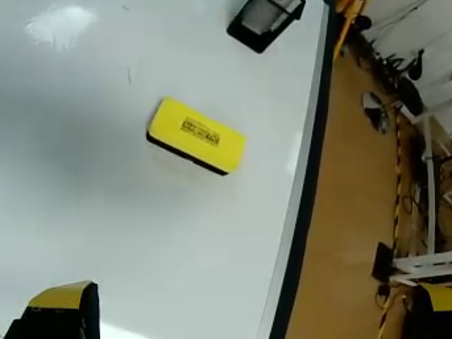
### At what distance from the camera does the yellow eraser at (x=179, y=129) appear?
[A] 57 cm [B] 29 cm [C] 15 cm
B

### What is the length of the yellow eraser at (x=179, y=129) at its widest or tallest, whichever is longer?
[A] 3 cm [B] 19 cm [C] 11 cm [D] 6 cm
C

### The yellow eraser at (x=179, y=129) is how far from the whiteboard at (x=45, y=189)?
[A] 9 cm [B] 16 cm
B

